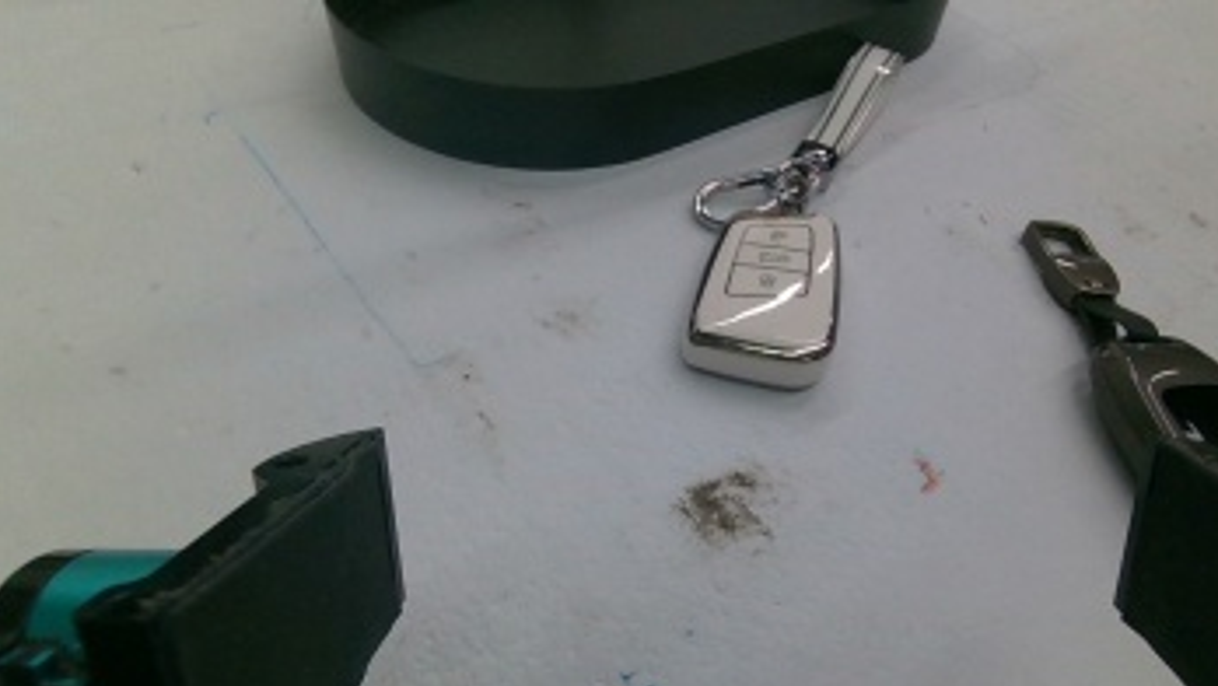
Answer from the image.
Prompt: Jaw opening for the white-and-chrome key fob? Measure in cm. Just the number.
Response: 3.7

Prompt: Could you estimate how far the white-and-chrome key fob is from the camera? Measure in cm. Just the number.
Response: 20.2

